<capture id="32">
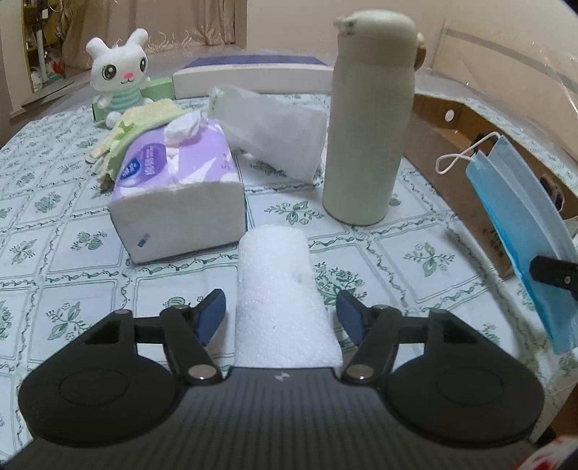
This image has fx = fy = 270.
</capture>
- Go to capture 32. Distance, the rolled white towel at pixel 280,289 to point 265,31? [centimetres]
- 138.0cm
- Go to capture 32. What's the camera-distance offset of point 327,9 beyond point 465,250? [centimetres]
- 82.3cm
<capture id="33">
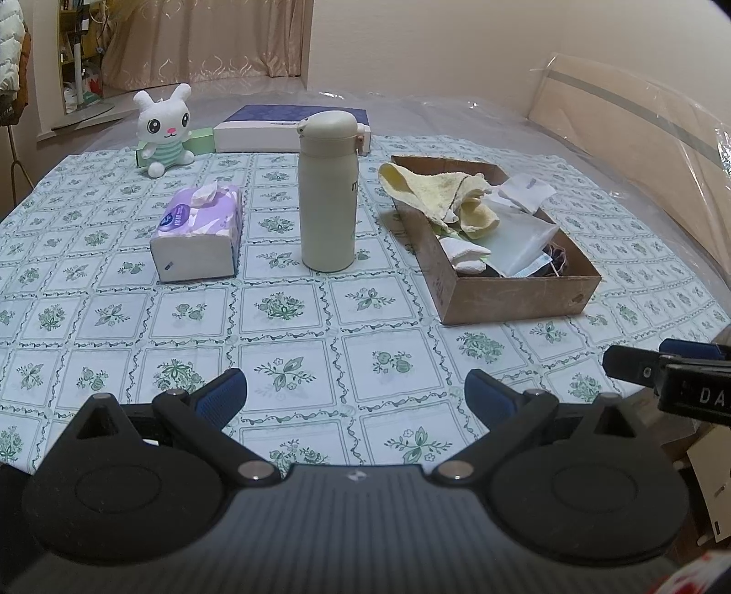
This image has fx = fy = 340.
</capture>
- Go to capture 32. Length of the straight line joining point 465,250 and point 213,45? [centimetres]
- 193.5cm
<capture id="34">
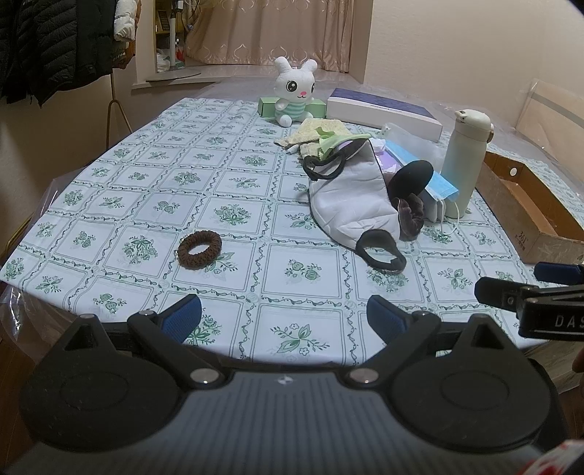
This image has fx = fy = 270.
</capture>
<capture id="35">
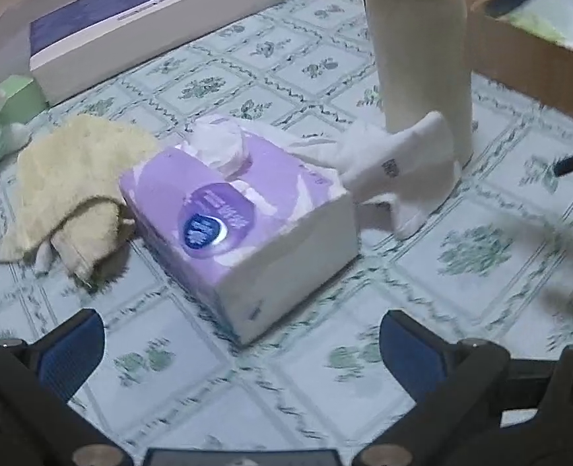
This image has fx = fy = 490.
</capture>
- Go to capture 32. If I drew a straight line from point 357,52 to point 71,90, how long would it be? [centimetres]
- 151.1cm
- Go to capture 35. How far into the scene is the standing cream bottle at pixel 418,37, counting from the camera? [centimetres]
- 27.6cm
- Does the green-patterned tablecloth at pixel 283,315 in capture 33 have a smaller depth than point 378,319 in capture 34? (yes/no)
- no
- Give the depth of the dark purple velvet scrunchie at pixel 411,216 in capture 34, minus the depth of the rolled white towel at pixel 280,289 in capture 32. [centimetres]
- 20.6cm
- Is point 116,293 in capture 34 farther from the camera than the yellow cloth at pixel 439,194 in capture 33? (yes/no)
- no
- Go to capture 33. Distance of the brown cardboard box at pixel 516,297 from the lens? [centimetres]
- 34.3cm
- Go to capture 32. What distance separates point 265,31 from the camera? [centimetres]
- 107.4cm
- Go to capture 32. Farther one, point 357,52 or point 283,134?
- point 283,134
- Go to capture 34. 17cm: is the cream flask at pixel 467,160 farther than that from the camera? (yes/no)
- yes
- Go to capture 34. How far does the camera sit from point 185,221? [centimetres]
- 34.7cm
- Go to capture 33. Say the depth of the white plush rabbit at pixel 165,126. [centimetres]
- 53.1cm
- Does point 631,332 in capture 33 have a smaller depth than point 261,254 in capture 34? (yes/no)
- no
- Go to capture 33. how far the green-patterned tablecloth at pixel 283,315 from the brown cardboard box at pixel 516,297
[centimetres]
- 24.9cm
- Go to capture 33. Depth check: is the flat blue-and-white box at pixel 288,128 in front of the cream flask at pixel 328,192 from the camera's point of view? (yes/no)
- no
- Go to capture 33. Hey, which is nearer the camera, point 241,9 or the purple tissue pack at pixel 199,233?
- the purple tissue pack at pixel 199,233
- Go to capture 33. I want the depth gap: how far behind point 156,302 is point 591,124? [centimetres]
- 81.3cm
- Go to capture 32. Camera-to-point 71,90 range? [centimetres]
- 93.7cm
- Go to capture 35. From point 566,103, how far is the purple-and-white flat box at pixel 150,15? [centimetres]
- 48.3cm
